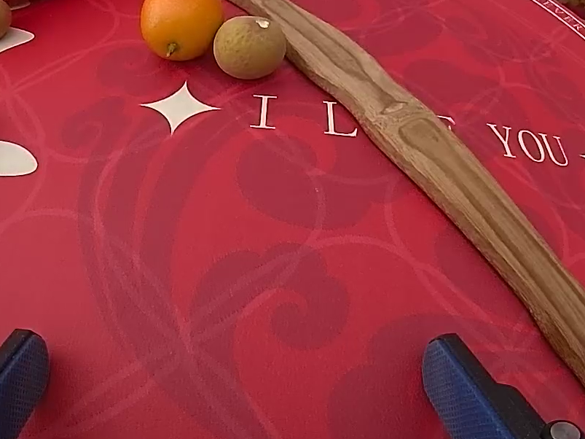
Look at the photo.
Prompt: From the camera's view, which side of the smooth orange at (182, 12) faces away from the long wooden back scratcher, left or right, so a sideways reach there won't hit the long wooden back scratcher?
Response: Left.

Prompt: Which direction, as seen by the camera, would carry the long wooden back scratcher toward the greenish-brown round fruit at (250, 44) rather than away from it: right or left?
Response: Left.

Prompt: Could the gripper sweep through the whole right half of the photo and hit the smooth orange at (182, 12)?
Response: No.

